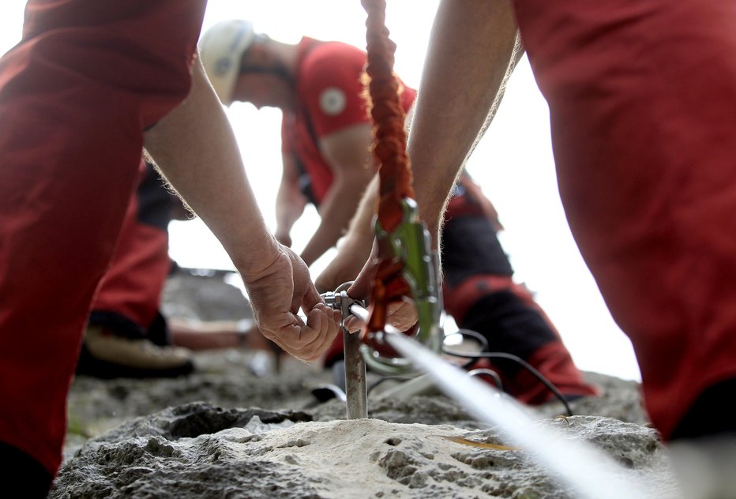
**Along the viewing direction, how far away is the white climbing helmet?**
2.43 m

**How far from the camera would you say the shoe is?**
2.41 m

**Taking depth into account, what's the distance between the white climbing helmet at (225, 54) and the shoe at (129, 357)?**
0.66 m

